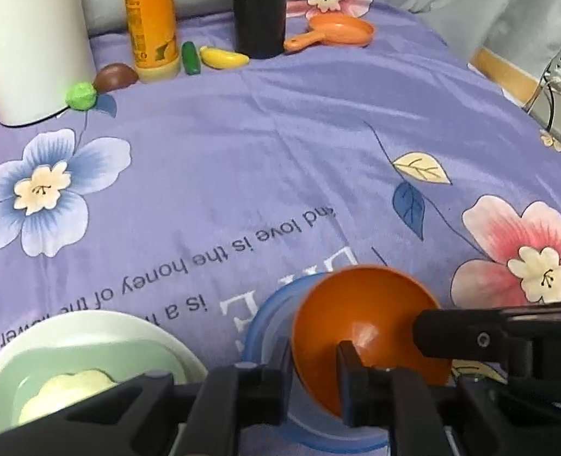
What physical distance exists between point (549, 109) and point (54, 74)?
69.8cm

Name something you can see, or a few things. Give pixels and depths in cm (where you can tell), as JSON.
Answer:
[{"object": "orange bowl", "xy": [364, 316], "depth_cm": 16.0}, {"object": "orange toy pan", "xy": [337, 33], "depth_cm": 51.7}, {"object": "white plate", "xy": [54, 338], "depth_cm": 22.6}, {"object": "white jug", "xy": [21, 11], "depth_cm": 30.4}, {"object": "pale green dish", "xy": [92, 365], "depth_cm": 22.3}, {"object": "blue bowl", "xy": [266, 332]}]

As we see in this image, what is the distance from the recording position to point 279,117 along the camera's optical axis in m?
0.392

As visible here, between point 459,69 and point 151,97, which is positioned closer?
point 151,97

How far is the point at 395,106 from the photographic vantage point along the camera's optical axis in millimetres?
411

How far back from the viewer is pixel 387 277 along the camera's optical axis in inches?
6.13

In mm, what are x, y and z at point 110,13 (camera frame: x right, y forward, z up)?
(-237, 462, 294)

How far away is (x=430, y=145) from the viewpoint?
1.218 feet

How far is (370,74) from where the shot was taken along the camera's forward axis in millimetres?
452

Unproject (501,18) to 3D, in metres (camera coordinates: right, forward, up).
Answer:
(0.367, 0.549, 0.368)

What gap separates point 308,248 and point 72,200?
211mm

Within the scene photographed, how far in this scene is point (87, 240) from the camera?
296 mm

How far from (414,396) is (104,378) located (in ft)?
0.654

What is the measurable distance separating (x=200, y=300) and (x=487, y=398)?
0.710 feet

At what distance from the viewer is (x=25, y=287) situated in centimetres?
26.7

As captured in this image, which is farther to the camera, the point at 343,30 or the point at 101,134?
the point at 343,30

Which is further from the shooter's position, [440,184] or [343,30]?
[343,30]

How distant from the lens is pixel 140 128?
15.08 inches
